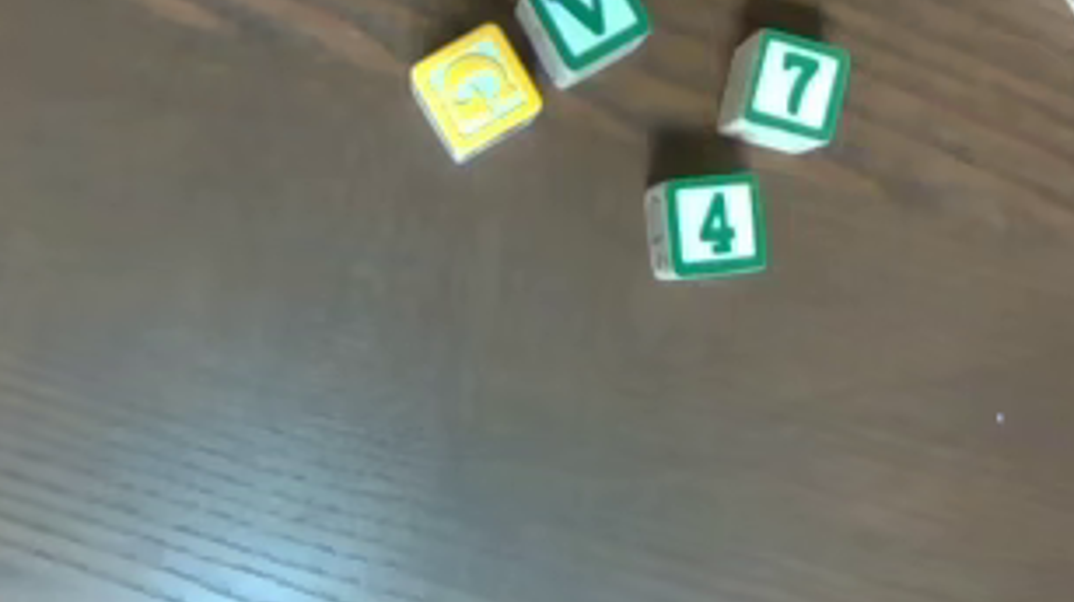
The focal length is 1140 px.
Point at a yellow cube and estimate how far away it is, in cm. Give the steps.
Location: (477, 96)
Edge pixels: (447, 46), (503, 139)
Apparent size = √((503 − 447)² + (139 − 46)²) = 109 px
Actual size ≈ 3.2 cm
Depth = focal length × actual size ÷ apparent size = 1140 × 3.2 ÷ 109 = 33.5 cm
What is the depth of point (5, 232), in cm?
35.6
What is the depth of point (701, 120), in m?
0.379
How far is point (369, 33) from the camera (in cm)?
36.8
